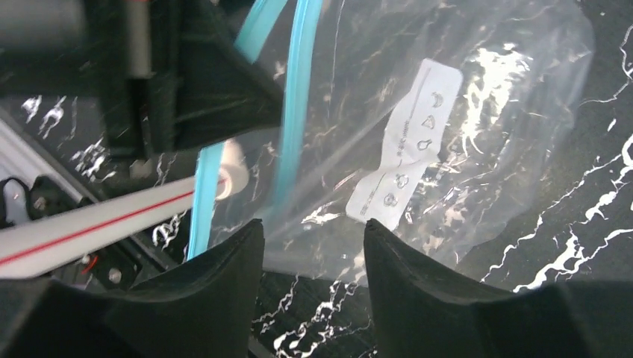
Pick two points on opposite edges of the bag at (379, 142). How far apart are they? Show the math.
Physical span ≈ 30.3 cm
Edge pixels: (238, 142), (559, 142)
Span in the image = 559 - 238 = 321 px
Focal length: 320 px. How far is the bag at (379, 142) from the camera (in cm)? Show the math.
Depth = focal length · physical span / span in the image = 320 · 30.3 / 321 = 30.2 cm
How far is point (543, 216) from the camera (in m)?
0.284
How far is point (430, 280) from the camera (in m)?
0.078
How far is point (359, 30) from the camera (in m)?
0.298
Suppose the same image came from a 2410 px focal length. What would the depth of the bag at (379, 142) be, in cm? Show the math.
Depth = focal length · physical span / span in the image = 2410 · 30.3 / 321 = 227.5 cm
